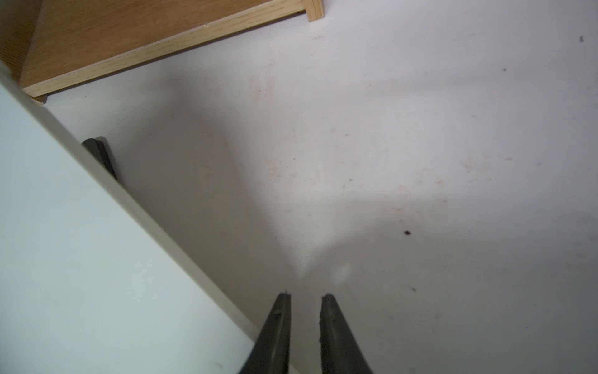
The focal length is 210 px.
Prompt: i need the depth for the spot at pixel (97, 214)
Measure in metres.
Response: 0.09 m

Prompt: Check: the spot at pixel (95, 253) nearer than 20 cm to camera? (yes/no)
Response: yes

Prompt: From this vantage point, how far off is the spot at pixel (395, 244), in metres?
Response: 0.11 m

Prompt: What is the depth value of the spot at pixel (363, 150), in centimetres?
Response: 12 cm

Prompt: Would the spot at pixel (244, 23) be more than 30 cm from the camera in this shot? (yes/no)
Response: no

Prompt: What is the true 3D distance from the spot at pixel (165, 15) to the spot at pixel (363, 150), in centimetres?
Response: 19 cm

